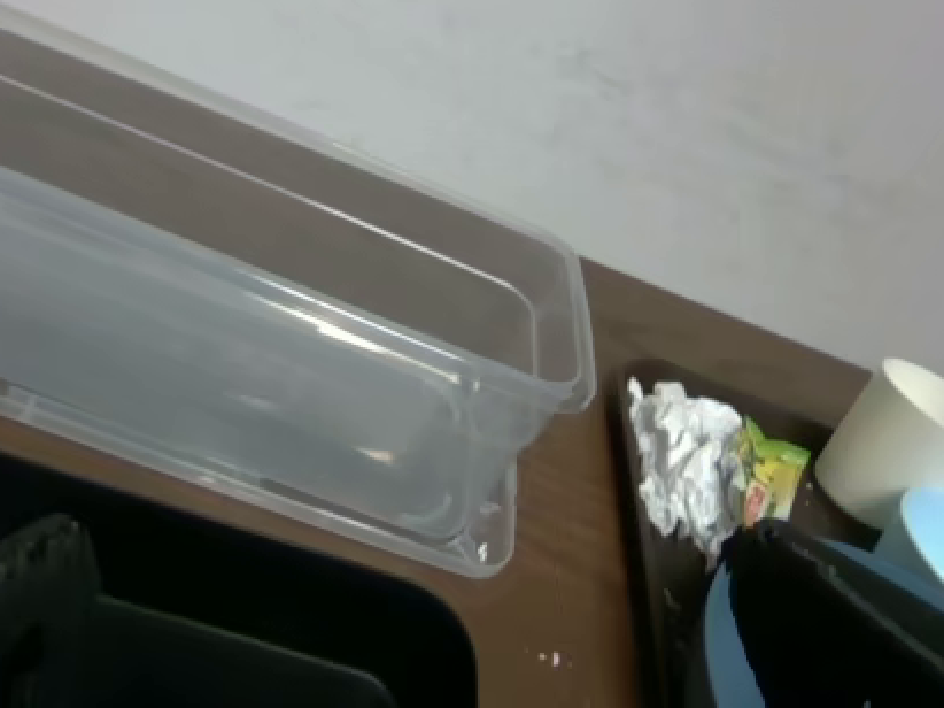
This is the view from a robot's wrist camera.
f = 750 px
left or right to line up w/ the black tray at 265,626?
It's left for the black tray at 265,626.
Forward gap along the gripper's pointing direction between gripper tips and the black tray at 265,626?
Approx. 10.2 cm.
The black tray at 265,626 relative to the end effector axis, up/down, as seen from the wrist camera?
Move 13.4 cm down.
